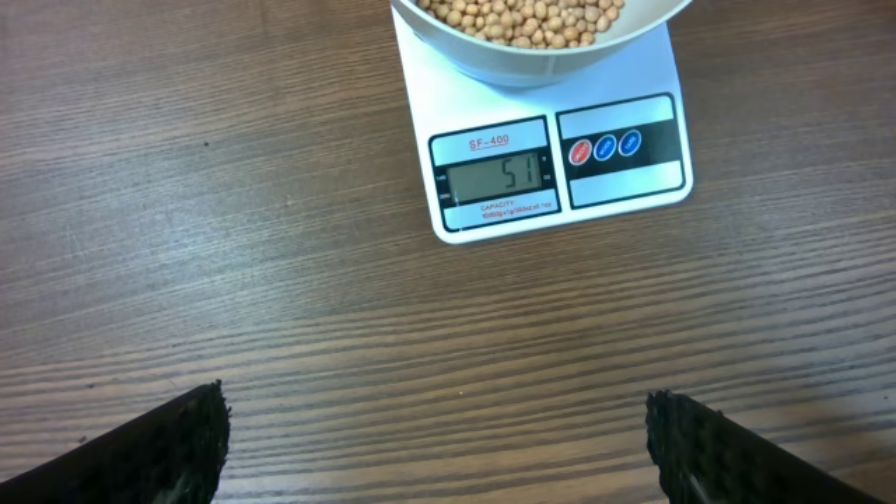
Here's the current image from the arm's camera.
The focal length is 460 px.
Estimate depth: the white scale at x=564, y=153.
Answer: 256 millimetres
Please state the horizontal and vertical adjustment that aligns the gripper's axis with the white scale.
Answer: Right: 65 millimetres, up: 10 millimetres
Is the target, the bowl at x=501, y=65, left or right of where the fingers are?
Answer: Right
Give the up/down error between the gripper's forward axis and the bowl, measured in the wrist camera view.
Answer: Up: 59 millimetres
